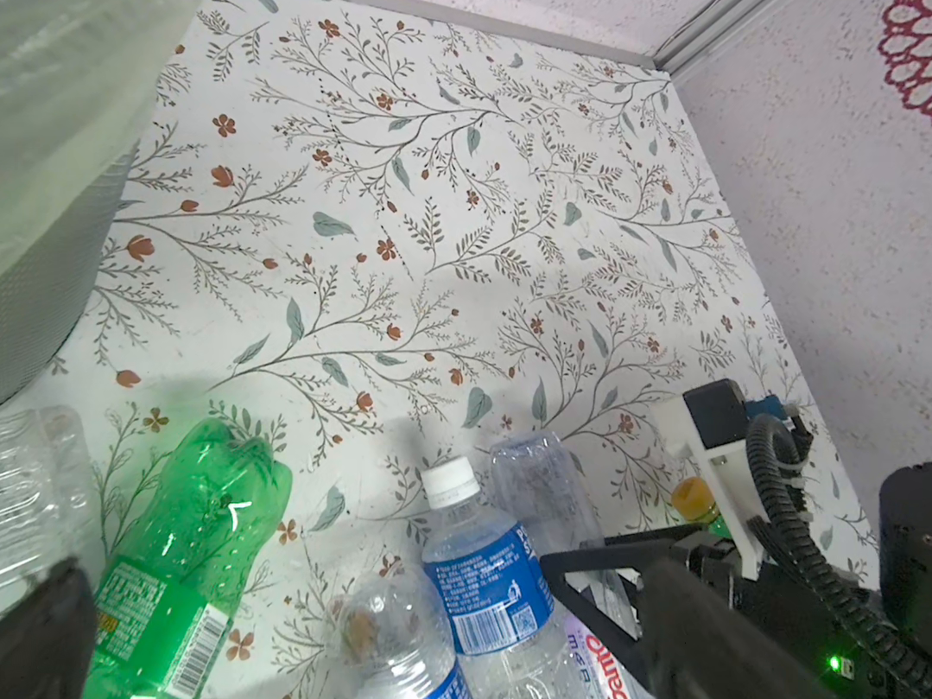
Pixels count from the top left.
fingertips to the green bottle at <174, 580>: 183 mm
the green label at <162, 630> distance from fingertips: 182 mm
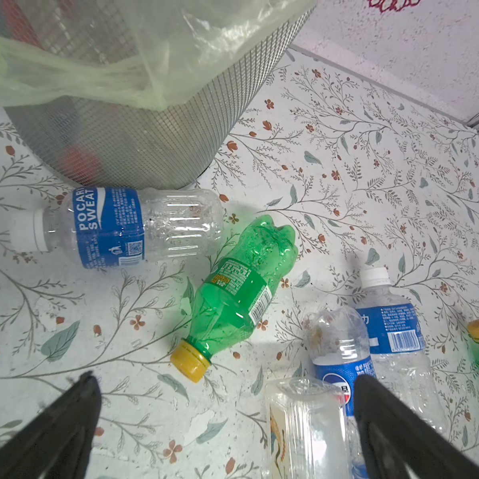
fingertips to the blue-labelled bottle at <113, 226>: 149 mm
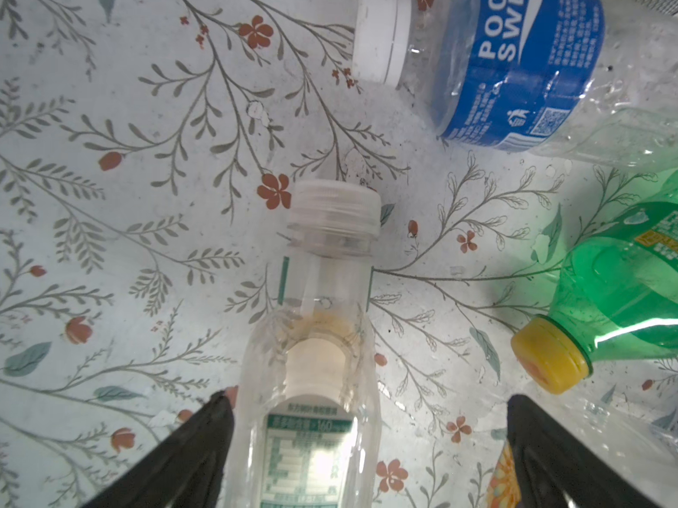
fingertips to the green bottle at <656, 279>: 124 mm
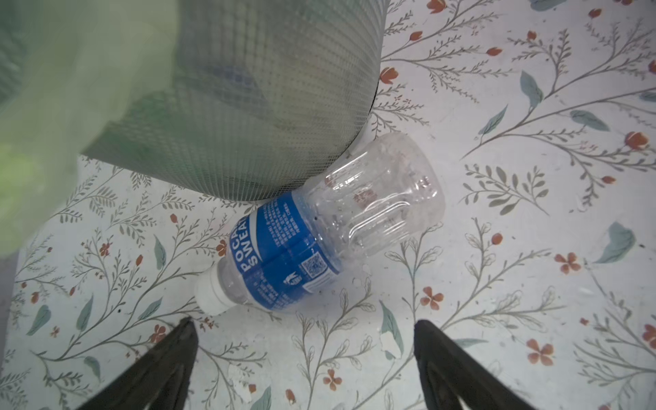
fingertips to the Pocari Sweat bottle at <374, 200>: 110 mm
